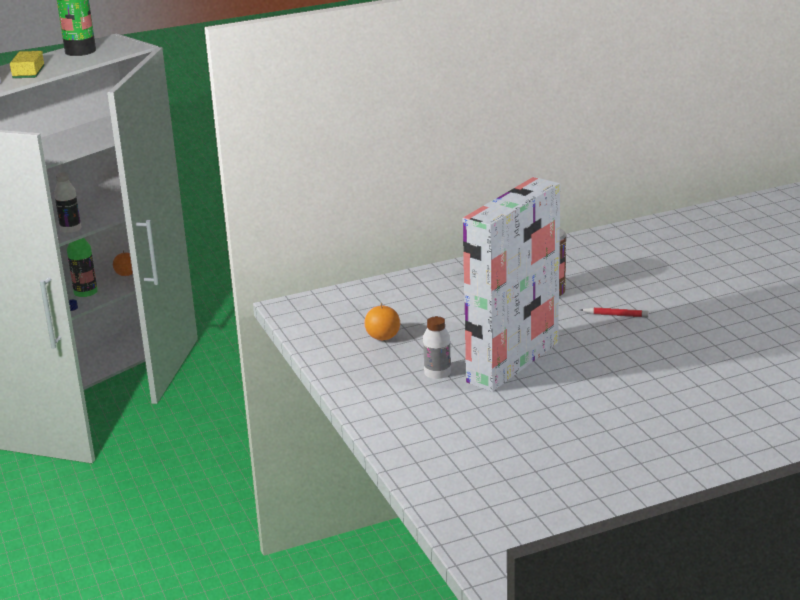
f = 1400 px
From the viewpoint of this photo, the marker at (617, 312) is 8 feet away.
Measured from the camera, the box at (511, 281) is 7 feet away.
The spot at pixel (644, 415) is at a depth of 7 feet.
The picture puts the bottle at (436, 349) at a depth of 8 feet.
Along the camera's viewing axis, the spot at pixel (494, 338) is 7 feet out.
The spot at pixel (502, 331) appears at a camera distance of 7 feet.
